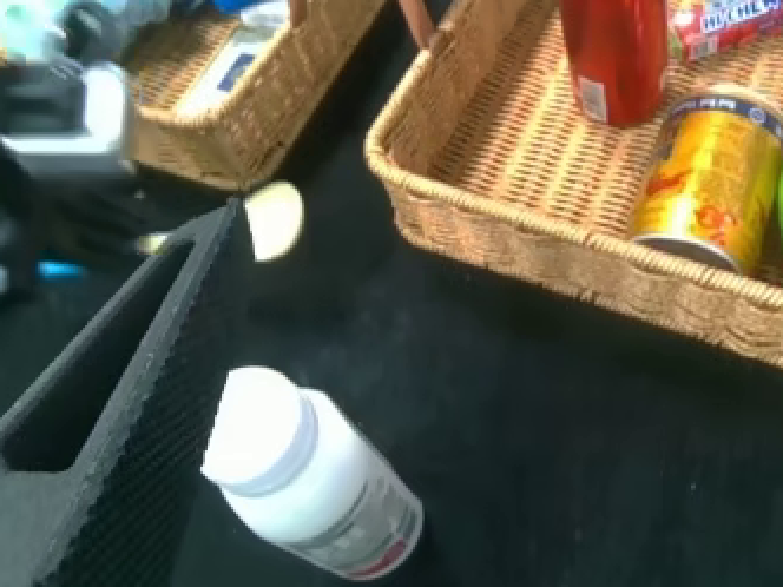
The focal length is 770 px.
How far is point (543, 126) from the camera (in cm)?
47.3
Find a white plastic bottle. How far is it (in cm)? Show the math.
Position in the image: (314, 489)
Opposite edges: (250, 529), (356, 431)
Span in the image = sqrt((356 - 250)^2 + (529 - 431)^2) = 144 px
True span: about 4.9 cm
Depth = focal length * true span / span in the image = 770 * 4.9 / 144 = 26.2 cm
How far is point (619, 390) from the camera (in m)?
0.386
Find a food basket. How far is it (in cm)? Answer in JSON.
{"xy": [512, 177], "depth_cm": 45.7}
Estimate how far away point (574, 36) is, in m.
0.403
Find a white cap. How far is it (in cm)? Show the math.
Position in the image: (260, 444)
Opposite edges: (246, 497), (282, 375)
Span in the image = sqrt((282 - 246)^2 + (497 - 375)^2) = 127 px
True span: about 4.1 cm
Depth = focal length * true span / span in the image = 770 * 4.1 / 127 = 24.9 cm
